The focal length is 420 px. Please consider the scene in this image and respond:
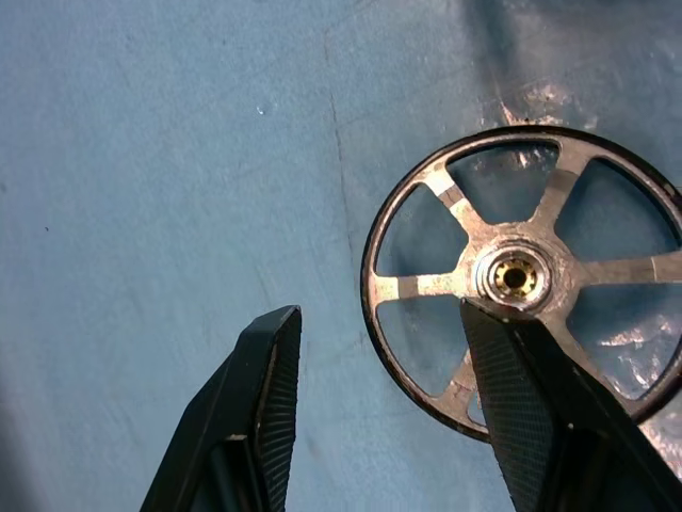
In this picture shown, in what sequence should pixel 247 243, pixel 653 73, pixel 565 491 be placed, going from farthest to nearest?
1. pixel 247 243
2. pixel 653 73
3. pixel 565 491

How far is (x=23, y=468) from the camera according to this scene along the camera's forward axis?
319mm

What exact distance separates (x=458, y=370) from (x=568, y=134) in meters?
0.08

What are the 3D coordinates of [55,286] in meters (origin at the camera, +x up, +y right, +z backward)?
(-0.015, -0.178, -0.255)

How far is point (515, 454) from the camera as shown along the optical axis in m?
0.08

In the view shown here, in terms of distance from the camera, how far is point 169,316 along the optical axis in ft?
0.69

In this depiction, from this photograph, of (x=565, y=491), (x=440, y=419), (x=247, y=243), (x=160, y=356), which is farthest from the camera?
(x=160, y=356)

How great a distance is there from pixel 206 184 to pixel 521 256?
134 mm

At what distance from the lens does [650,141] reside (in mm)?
111

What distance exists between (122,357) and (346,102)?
7.52 inches

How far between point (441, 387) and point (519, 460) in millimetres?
70

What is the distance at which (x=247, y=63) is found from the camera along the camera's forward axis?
6.46 inches

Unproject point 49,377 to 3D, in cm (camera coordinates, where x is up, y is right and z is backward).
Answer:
(-7.7, -19.8, -27.8)

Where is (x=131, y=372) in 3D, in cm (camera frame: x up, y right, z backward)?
(-6.2, -12.0, -23.4)

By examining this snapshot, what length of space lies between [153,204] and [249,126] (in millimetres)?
70

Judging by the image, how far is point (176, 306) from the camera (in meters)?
0.21

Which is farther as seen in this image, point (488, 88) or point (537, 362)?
point (488, 88)

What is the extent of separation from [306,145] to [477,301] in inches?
3.43

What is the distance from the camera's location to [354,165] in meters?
0.15

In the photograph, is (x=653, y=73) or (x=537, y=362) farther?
(x=653, y=73)

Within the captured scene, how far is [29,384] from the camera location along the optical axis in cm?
29.2

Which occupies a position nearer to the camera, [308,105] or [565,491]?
[565,491]

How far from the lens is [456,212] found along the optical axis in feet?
0.41
